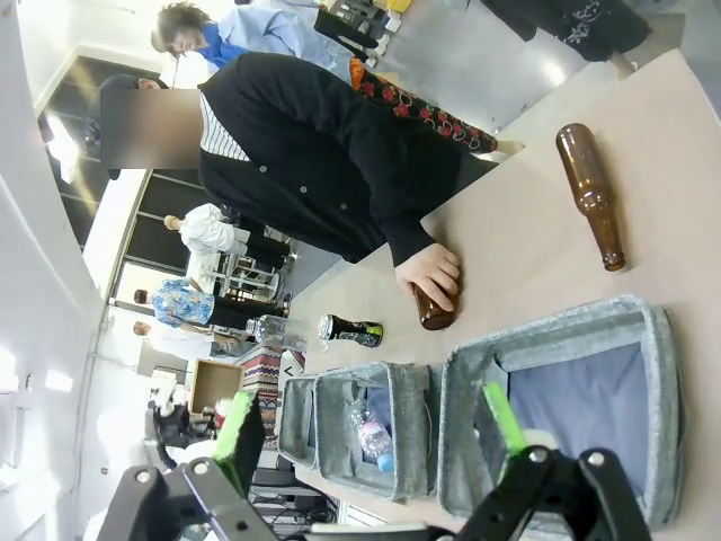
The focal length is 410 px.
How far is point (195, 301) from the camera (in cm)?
394.6
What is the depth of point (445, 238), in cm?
72.7
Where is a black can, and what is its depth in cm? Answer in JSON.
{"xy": [349, 331], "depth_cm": 82.5}
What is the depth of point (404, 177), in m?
0.71
